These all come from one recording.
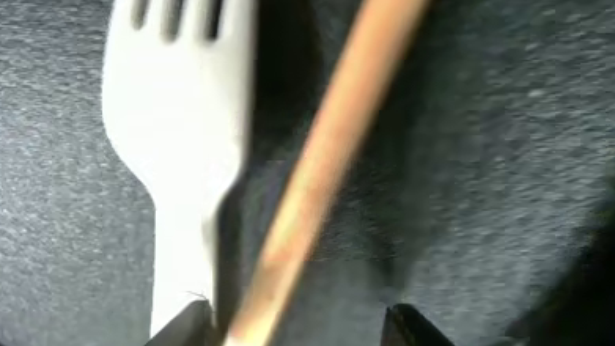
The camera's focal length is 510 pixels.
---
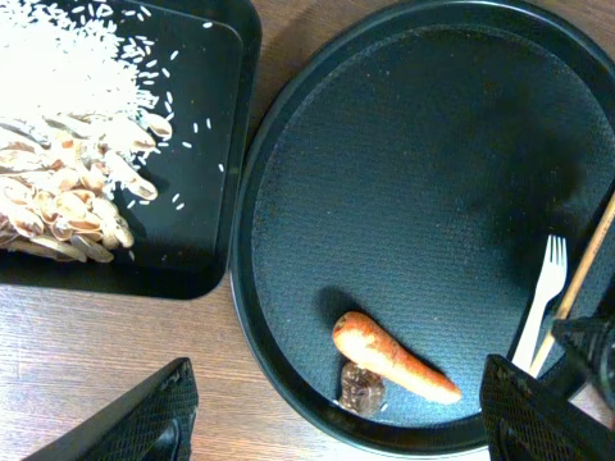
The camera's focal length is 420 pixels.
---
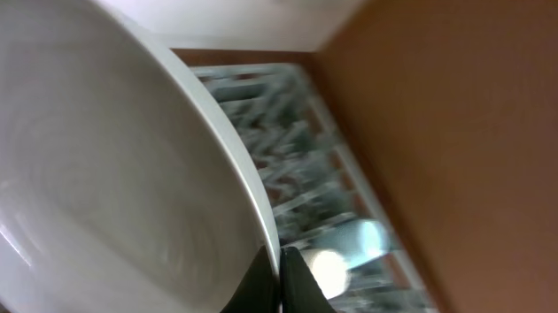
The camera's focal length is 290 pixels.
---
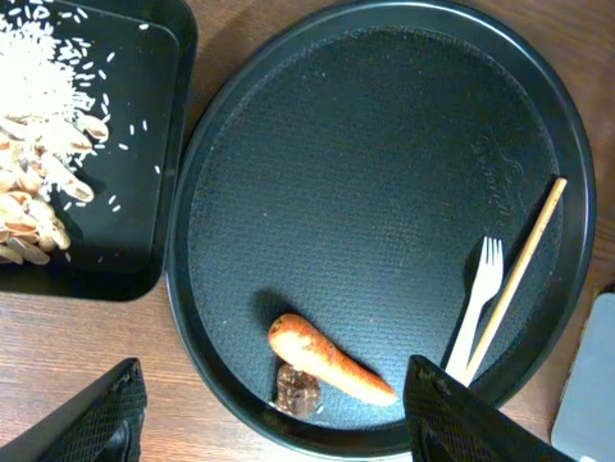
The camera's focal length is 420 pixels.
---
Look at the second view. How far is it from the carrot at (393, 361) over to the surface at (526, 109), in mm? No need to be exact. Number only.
227
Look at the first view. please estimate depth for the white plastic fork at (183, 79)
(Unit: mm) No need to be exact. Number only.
87
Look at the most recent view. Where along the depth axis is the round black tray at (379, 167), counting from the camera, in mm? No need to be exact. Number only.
327
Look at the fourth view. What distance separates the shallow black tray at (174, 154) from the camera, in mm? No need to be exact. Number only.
272
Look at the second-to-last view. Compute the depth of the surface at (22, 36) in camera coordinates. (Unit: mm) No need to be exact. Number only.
95
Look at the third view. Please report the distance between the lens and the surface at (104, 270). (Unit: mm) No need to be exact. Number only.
136
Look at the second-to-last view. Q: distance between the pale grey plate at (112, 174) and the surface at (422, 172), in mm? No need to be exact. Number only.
630
